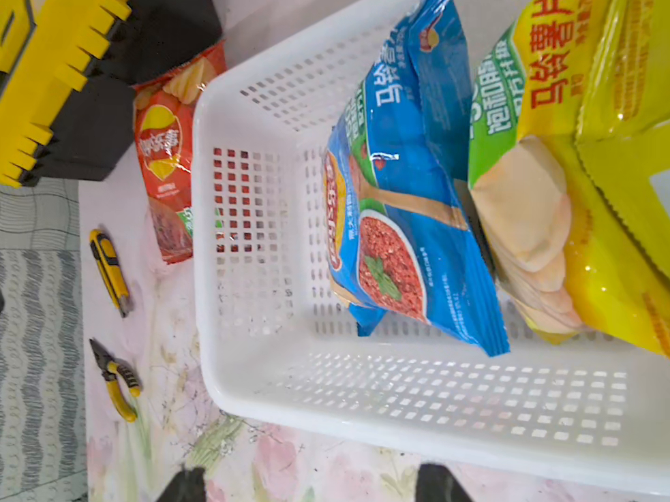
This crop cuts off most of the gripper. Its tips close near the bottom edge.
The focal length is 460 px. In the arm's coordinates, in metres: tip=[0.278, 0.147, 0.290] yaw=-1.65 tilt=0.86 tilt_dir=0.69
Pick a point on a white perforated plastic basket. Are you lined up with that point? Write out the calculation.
White perforated plastic basket: at (437, 398)
Where the gripper would land if lowered straight down: (566, 355)
Offset right in the image ≈ -0.065 m
Offset up in the image ≈ -0.027 m
Image right, in the arm's axes = (cos(yaw), sin(yaw)) = (cos(-1.65), sin(-1.65)) = (-0.079, -0.997)
Image up, in the arm's axes = (-sin(yaw), cos(yaw)) = (0.997, -0.079)
Move = offset right · image right + offset up · image up = -0.065 · (-0.079, -0.997) + (-0.027) · (0.997, -0.079) = (-0.022, 0.067) m
Goal = tip + move = (0.278, 0.147) + (-0.022, 0.067) = (0.256, 0.214) m
Length of the move = √((-0.022)² + 0.067²) = 0.071 m
Lined up (within 0.02 m)? 0.071 ≥ 0.02, so no
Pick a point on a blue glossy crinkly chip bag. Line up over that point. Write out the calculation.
Blue glossy crinkly chip bag: at (409, 199)
Where the gripper would land if lowered straight down: (566, 355)
Offset right in the image ≈ -0.032 m
Offset up in the image ≈ 0.077 m
Image right, in the arm's axes = (cos(yaw), sin(yaw)) = (cos(-1.65), sin(-1.65)) = (-0.079, -0.997)
Image up, in the arm's axes = (-sin(yaw), cos(yaw)) = (0.997, -0.079)
Move = offset right · image right + offset up · image up = -0.032 · (-0.079, -0.997) + 0.077 · (0.997, -0.079) = (0.079, 0.026) m
Goal = tip + move = (0.278, 0.147) + (0.079, 0.026) = (0.357, 0.173) m
Length of the move = √(0.079² + 0.026²) = 0.083 m
Lined up before the move (within 0.02 m)? 0.083 ≥ 0.02, so no
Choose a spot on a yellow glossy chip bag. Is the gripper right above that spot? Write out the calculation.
Yellow glossy chip bag: at (649, 172)
Where the gripper would land if lowered straight down: (566, 355)
Offset right in the image ≈ 0.056 m
Offset up in the image ≈ 0.078 m
Image right, in the arm's axes = (cos(yaw), sin(yaw)) = (cos(-1.65), sin(-1.65)) = (-0.079, -0.997)
Image up, in the arm's axes = (-sin(yaw), cos(yaw)) = (0.997, -0.079)
Move = offset right · image right + offset up · image up = 0.056 · (-0.079, -0.997) + 0.078 · (0.997, -0.079) = (0.073, -0.062) m
Goal = tip + move = (0.278, 0.147) + (0.073, -0.062) = (0.351, 0.085) m
Length of the move = √(0.073² + (-0.062)²) = 0.096 m
Lined up (within 0.02 m)? 0.096 ≥ 0.02, so no
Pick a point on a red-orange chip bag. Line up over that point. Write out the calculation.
Red-orange chip bag: at (172, 158)
Where the gripper would land if lowered straight down: (566, 355)
Offset right in the image ≈ -0.345 m
Offset up in the image ≈ 0.162 m
Image right, in the arm's axes = (cos(yaw), sin(yaw)) = (cos(-1.65), sin(-1.65)) = (-0.079, -0.997)
Image up, in the arm's axes = (-sin(yaw), cos(yaw)) = (0.997, -0.079)
Move = offset right · image right + offset up · image up = -0.345 · (-0.079, -0.997) + 0.162 · (0.997, -0.079) = (0.189, 0.331) m
Goal = tip + move = (0.278, 0.147) + (0.189, 0.331) = (0.467, 0.478) m
Length of the move = √(0.189² + 0.331²) = 0.381 m
Lined up before the move (within 0.02 m)? 0.381 ≥ 0.02, so no
